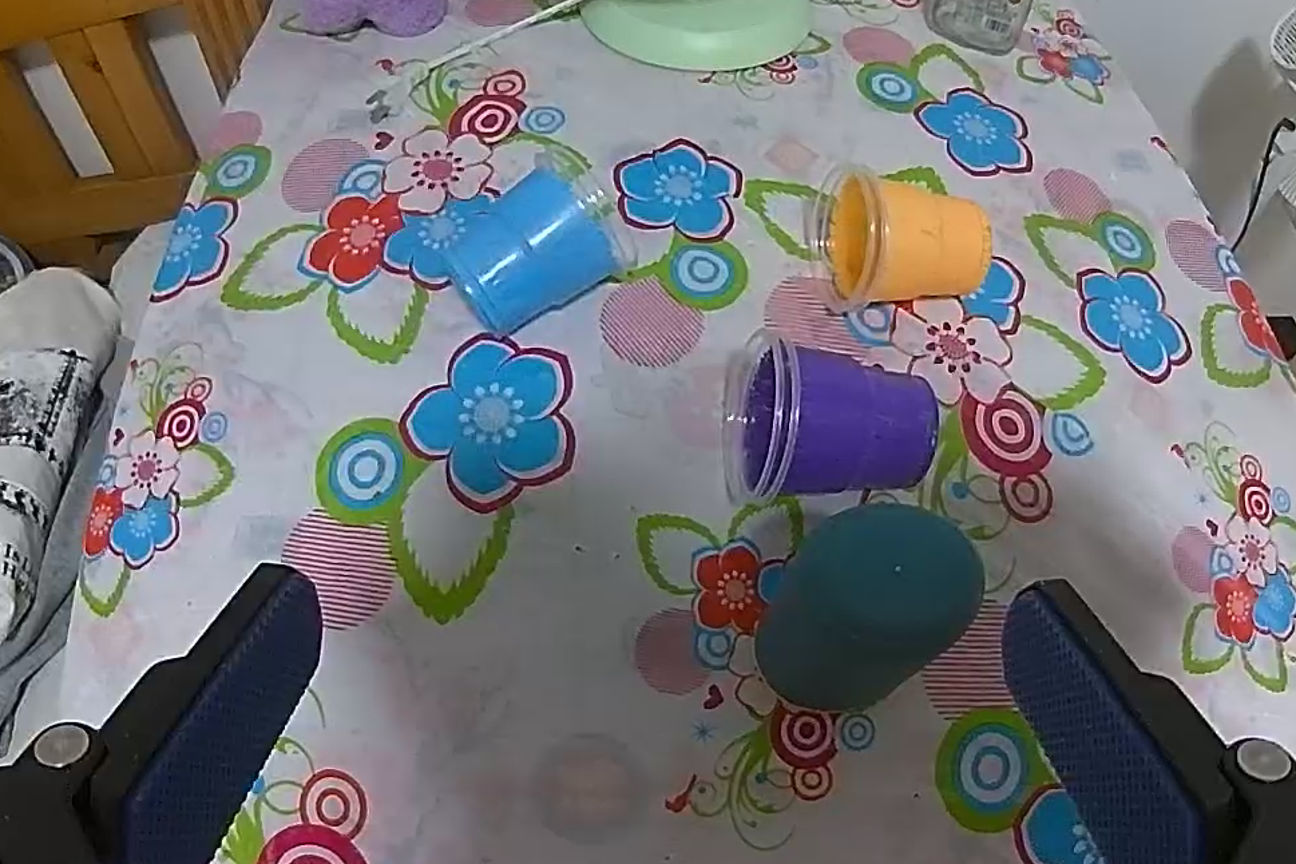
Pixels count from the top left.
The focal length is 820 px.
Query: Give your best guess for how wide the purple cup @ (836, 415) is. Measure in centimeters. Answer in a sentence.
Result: The width across the purple cup @ (836, 415) works out to 6.0 centimeters.
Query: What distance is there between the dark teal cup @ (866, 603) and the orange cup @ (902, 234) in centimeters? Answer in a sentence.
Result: The distance of the dark teal cup @ (866, 603) from the orange cup @ (902, 234) is about 20.9 centimeters.
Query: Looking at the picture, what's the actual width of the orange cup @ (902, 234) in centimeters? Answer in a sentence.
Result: The orange cup @ (902, 234) is approximately 6.3 centimeters in width.
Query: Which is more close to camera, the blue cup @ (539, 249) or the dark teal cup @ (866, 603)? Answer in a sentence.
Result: In the comparison between the blue cup @ (539, 249) and the dark teal cup @ (866, 603), the closer to the camera is the dark teal cup.
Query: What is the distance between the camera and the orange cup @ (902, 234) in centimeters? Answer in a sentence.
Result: The camera is separated from the orange cup @ (902, 234) by 39.0 centimeters.
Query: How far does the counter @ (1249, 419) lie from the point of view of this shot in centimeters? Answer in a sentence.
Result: Looking through the camera, the counter @ (1249, 419) is about 39.9 centimeters away.
